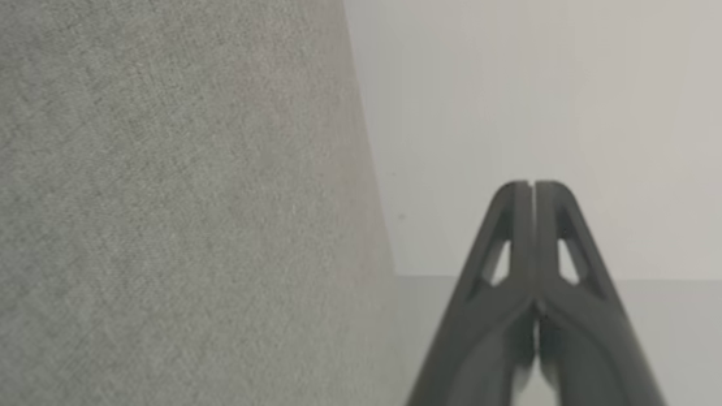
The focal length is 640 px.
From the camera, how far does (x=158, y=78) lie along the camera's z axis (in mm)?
231

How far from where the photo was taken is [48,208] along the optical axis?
0.194 metres

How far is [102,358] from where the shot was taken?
22.0cm

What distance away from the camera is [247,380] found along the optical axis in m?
0.306

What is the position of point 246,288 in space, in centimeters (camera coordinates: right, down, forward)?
(-4.5, 3.4, 29.9)

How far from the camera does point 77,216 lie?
8.04 inches

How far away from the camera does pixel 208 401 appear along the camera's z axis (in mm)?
278

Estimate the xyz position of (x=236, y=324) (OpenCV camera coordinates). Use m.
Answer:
(-0.048, 0.048, 0.293)

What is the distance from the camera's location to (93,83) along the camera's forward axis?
203 millimetres

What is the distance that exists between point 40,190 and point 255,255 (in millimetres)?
124

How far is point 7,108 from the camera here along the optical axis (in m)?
0.179

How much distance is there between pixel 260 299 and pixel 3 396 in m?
0.129

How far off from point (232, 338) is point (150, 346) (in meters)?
0.052

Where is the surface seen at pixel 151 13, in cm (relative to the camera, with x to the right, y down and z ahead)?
(-6.7, -6.2, 22.4)

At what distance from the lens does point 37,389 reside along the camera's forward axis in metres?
0.200
